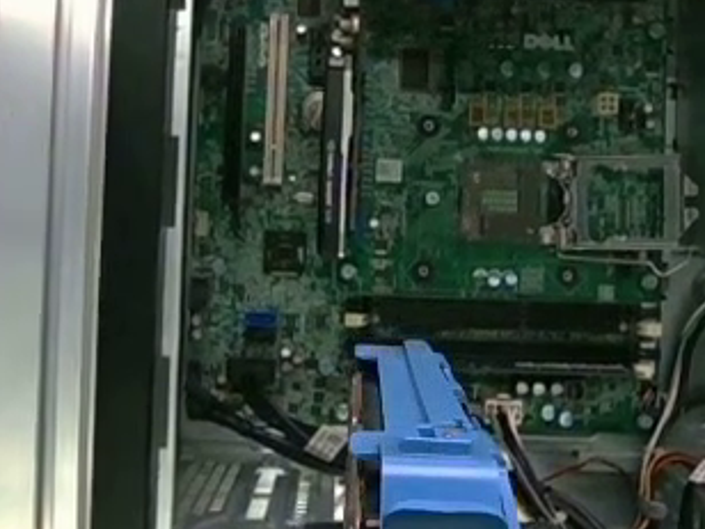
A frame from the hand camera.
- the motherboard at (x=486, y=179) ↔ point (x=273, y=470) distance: 181 mm
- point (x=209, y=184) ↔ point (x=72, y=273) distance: 90 mm
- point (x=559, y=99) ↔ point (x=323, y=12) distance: 131 mm
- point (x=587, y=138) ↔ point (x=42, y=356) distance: 309 mm
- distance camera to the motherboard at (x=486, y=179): 467 mm
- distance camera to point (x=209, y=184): 466 mm
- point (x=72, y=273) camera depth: 485 mm
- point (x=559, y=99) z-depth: 468 mm
